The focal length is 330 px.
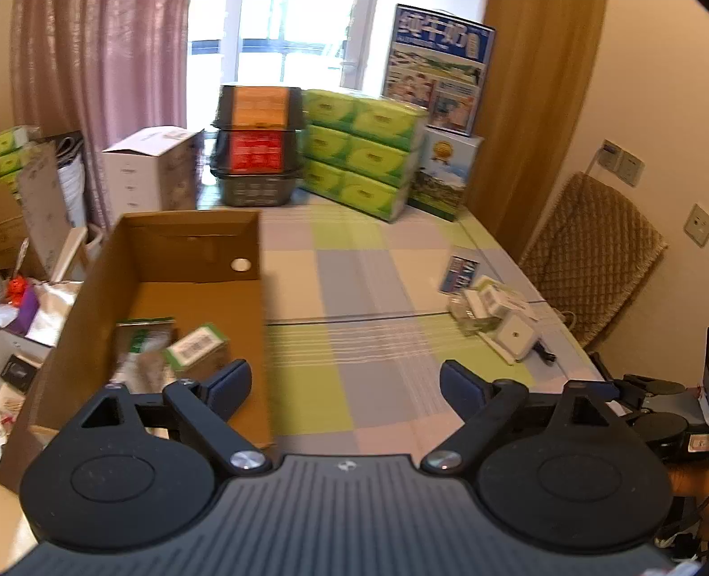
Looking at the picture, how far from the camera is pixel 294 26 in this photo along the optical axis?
1.300 metres

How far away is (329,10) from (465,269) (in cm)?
159.0

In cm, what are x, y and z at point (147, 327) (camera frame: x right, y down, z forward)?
(-26.9, 5.2, 37.4)

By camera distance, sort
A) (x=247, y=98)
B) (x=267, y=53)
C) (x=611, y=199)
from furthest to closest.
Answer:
(x=267, y=53), (x=611, y=199), (x=247, y=98)

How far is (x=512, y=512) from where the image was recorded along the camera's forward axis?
4.3cm

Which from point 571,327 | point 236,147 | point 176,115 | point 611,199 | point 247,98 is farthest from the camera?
point 176,115

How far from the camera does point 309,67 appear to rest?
1.487 metres

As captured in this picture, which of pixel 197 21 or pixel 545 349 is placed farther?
pixel 197 21

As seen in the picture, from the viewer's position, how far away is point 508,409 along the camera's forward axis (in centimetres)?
7.8

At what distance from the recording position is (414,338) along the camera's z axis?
19.48 inches

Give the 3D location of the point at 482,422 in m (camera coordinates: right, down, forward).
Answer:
(0.032, 0.033, 0.073)

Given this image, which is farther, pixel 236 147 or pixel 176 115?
pixel 176 115

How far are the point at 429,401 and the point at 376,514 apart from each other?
0.392 meters

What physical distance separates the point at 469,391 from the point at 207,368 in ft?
0.817

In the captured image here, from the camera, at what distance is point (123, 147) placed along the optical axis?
0.429 meters

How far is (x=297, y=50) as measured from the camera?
1.402 meters

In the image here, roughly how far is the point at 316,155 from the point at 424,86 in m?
0.296

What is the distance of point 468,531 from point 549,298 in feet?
3.898

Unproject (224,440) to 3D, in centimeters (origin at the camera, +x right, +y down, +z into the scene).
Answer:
(-2.9, 3.4, 6.6)

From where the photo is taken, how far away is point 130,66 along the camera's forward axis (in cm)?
99.6

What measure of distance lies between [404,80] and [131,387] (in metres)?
0.752

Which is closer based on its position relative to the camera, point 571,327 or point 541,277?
point 571,327

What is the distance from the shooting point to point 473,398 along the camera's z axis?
0.109 meters
